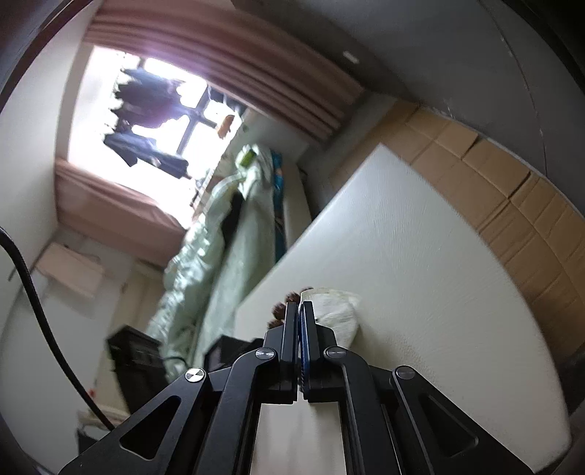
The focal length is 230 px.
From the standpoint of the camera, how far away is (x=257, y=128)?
1.478 meters

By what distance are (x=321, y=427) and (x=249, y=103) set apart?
159.5cm

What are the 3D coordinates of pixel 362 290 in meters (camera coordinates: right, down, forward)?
(0.063, 0.036, 0.203)

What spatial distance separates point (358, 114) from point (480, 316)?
159.8 centimetres

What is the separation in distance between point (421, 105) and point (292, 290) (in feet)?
3.550

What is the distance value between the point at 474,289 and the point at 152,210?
2.188 metres

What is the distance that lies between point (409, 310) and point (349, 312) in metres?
0.047

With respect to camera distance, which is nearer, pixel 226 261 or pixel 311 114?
pixel 226 261

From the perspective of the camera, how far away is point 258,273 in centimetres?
61.1

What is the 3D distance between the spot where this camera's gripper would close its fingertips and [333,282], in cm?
12.4

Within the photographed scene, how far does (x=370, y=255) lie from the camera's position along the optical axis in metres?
0.211

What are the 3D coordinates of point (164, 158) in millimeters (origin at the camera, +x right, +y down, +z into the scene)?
(-1334, -949, 1870)

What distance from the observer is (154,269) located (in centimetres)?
231.5

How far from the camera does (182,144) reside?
89.71 inches

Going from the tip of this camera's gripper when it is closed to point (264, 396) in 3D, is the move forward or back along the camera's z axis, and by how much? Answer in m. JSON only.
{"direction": "back", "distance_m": 0.061}

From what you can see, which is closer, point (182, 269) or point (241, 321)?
point (241, 321)

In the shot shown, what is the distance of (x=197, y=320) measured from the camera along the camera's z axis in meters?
0.868

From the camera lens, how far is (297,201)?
3.689 feet

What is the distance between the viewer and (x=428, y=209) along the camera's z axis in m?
0.164

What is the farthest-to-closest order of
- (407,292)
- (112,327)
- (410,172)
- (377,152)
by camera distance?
(112,327)
(377,152)
(410,172)
(407,292)

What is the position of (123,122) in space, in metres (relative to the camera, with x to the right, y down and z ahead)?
(-1.778, -1.345, 1.524)

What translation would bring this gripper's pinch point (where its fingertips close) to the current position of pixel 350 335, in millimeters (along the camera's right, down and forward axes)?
(40, 26, 29)

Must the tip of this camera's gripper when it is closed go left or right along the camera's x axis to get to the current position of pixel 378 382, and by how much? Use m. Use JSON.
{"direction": "right", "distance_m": 0.029}

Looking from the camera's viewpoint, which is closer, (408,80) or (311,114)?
(408,80)

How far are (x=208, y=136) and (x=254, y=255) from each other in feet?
7.600

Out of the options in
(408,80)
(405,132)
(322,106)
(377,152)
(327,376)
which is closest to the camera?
(327,376)

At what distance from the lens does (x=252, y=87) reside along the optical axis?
1155 millimetres
